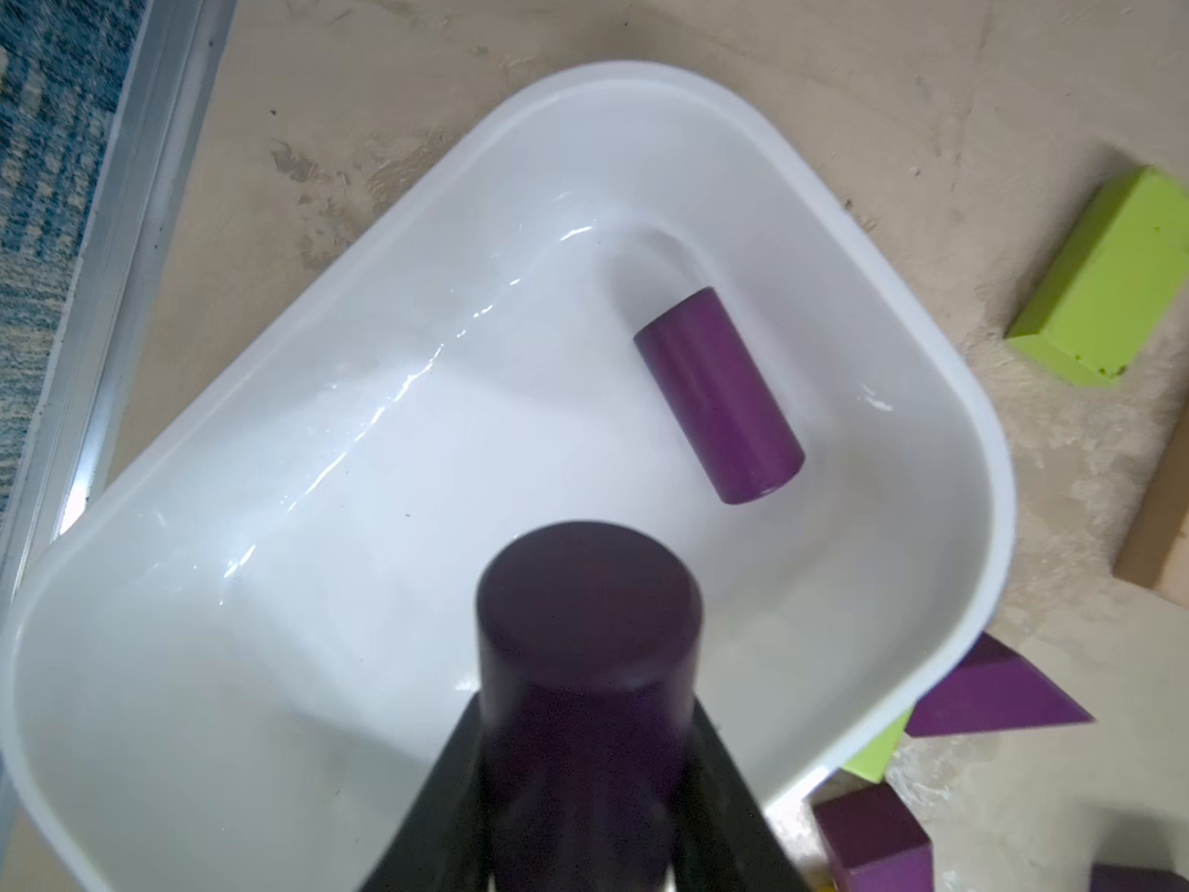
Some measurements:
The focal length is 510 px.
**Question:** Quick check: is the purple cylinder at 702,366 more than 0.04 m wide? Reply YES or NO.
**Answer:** NO

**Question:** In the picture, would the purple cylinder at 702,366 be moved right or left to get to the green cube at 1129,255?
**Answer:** right

